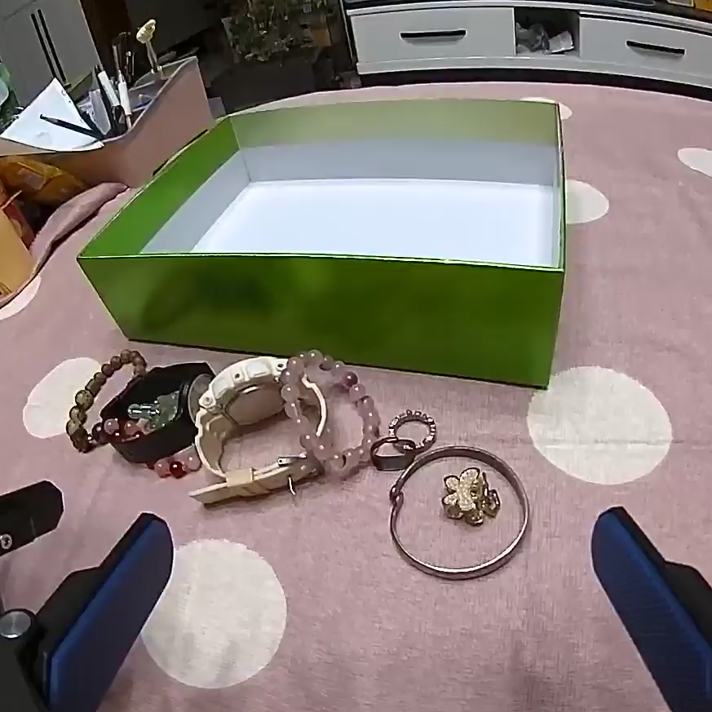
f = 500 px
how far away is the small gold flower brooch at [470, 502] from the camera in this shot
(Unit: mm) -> 197 mm.
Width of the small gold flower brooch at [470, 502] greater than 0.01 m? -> Yes.
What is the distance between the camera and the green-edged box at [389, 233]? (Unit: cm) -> 34.4 cm.
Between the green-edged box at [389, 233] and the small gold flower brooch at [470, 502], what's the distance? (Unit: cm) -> 21.3 cm.
